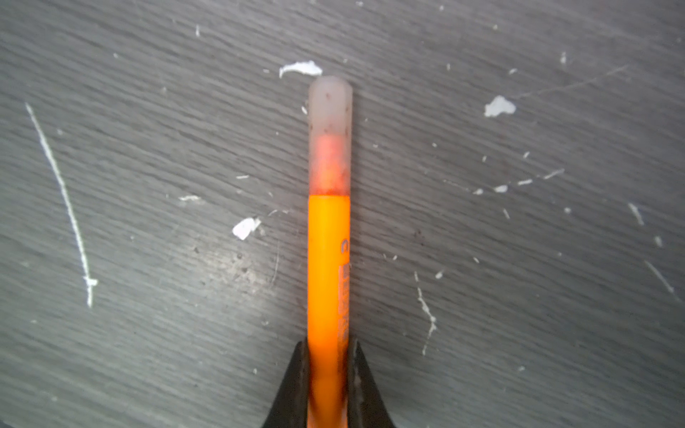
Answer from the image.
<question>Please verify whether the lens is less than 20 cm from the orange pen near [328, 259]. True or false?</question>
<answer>true</answer>
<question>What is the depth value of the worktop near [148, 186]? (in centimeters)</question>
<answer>The camera is 9.6 cm from the worktop near [148, 186].</answer>
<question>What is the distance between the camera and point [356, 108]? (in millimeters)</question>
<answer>About 91 mm.</answer>
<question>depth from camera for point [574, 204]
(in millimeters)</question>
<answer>That's 91 mm.</answer>
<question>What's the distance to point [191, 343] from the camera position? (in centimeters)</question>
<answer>About 10.0 cm.</answer>
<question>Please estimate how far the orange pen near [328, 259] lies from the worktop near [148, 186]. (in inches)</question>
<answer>About 3.0 in, straight-line.</answer>
